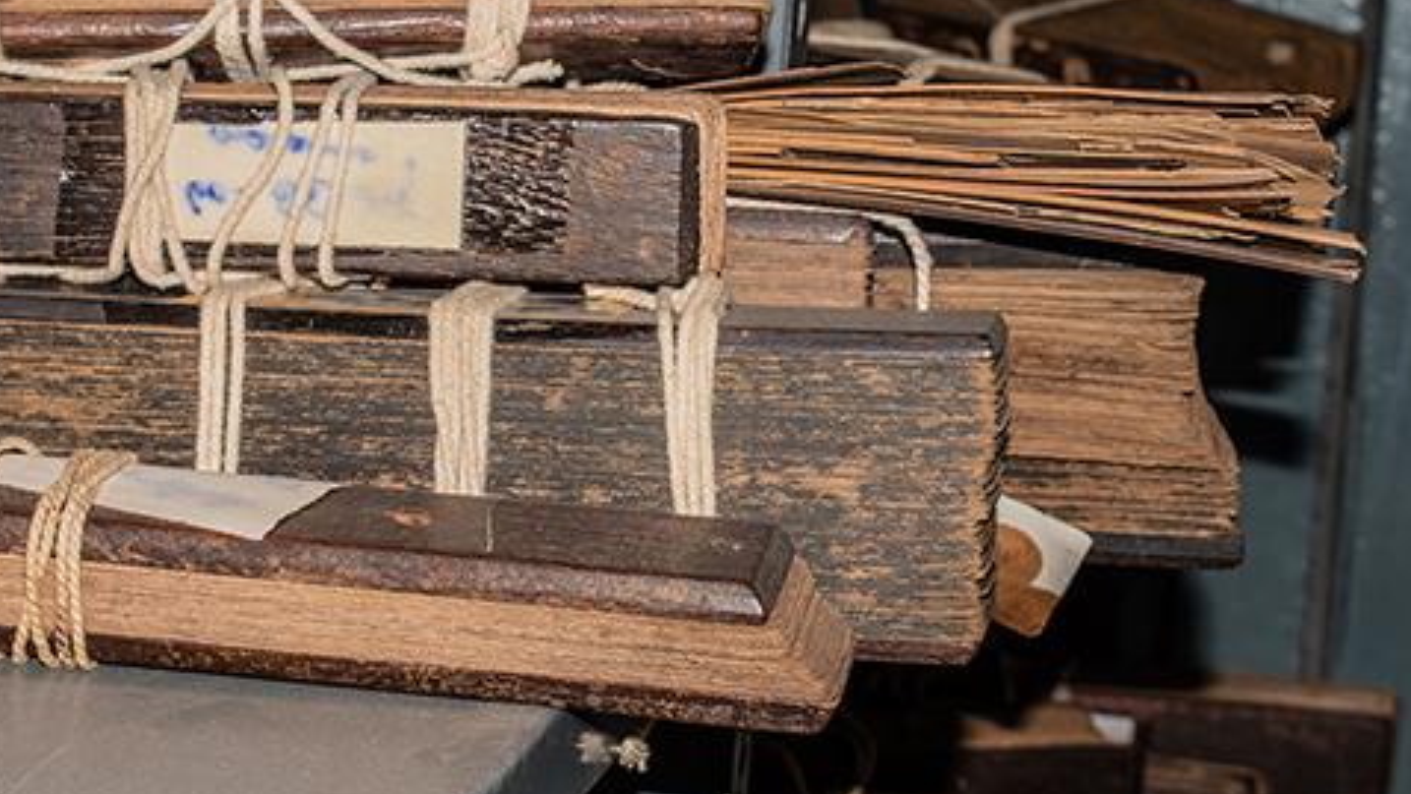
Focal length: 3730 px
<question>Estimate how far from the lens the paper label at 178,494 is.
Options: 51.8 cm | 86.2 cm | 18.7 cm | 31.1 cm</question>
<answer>86.2 cm</answer>
